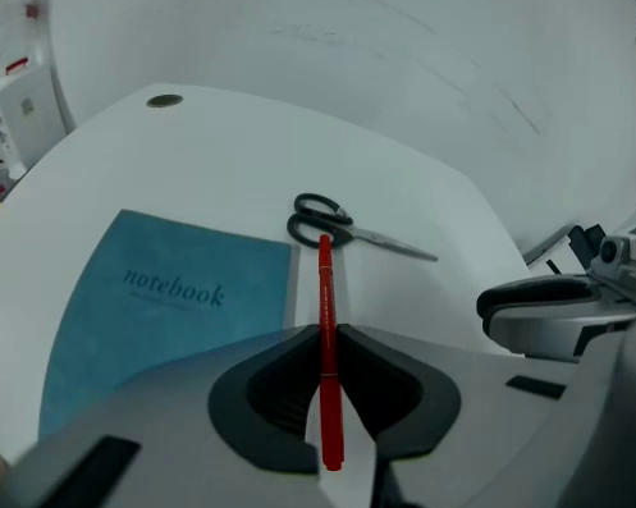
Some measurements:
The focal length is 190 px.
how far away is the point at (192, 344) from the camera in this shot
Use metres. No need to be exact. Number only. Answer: 0.10
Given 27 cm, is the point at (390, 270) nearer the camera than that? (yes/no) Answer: yes
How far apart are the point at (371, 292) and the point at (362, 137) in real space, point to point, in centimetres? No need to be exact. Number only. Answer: 33
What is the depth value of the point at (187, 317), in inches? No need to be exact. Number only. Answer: 4
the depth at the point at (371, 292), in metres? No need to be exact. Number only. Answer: 0.16
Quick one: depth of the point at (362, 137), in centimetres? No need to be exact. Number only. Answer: 35
